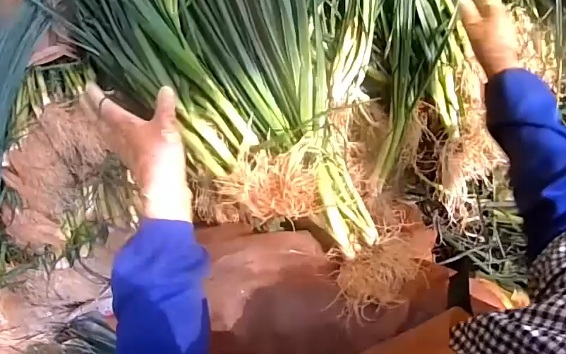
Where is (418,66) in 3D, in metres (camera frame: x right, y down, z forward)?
(0.213, -0.170, 0.643)

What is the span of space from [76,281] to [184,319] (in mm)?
520

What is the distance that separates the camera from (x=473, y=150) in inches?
24.50

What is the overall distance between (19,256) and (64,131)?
0.348 meters

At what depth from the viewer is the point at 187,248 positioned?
448 millimetres

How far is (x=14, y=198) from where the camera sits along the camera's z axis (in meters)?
0.756

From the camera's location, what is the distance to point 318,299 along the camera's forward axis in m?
0.493

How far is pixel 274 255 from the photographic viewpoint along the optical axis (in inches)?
21.73

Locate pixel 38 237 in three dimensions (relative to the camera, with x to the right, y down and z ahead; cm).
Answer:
(-49.9, 14.3, 78.4)

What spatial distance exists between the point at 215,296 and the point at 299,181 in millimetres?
182

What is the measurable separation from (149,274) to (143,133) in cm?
15.0

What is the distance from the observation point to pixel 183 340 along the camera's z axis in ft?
1.333

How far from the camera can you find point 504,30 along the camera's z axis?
1.553 feet

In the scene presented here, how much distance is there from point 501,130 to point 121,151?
0.452 meters

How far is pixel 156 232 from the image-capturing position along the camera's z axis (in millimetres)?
434

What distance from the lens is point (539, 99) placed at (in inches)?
16.91

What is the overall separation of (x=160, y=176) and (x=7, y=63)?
1.845 feet

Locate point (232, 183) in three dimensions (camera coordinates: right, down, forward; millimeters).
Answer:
(-67, 9, 573)
